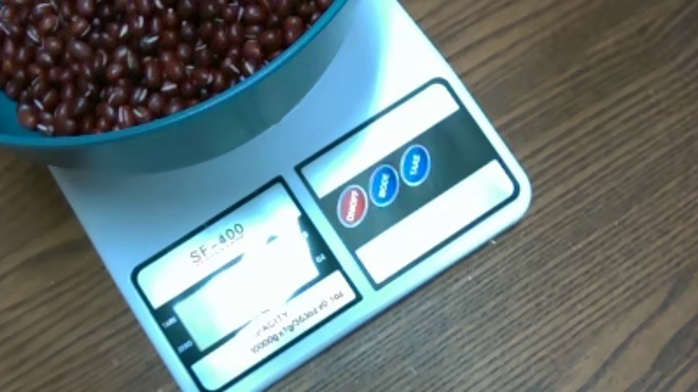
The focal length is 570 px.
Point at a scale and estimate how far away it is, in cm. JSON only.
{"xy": [265, 245], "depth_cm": 21.2}
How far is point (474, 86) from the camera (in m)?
0.240
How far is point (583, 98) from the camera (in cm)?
23.6
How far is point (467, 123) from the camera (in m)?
0.216
